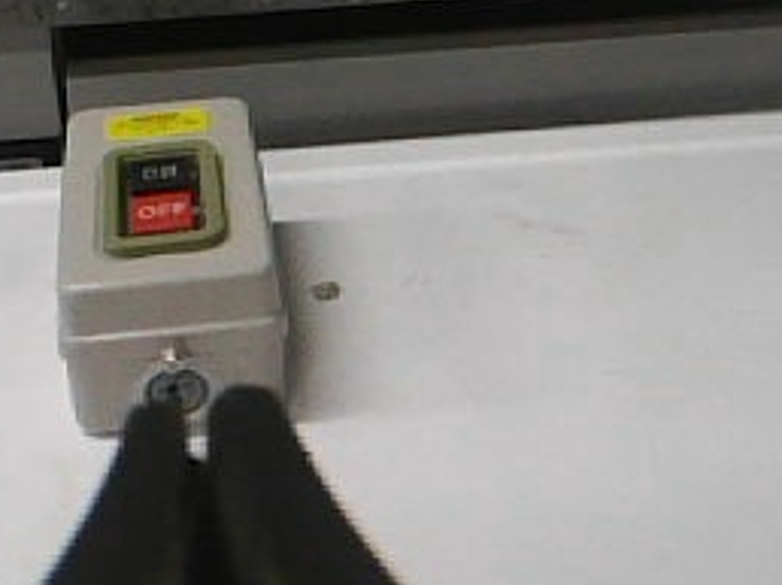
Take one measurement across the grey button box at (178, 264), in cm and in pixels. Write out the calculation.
True span ≈ 5.6 cm
Opposite edges: (59, 274), (276, 257)
Span in the image = √((276 - 59)² + (274 - 257)²) = 218 px
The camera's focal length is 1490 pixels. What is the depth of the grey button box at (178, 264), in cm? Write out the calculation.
Depth = focal length · true span / span in the image = 1490 · 5.6 / 218 = 38.3 cm
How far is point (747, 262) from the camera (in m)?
0.450
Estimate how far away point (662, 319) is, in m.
0.428
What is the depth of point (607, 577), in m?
0.342
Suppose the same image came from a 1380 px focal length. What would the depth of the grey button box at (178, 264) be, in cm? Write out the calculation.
Depth = focal length · true span / span in the image = 1380 · 5.6 / 218 = 35.4 cm
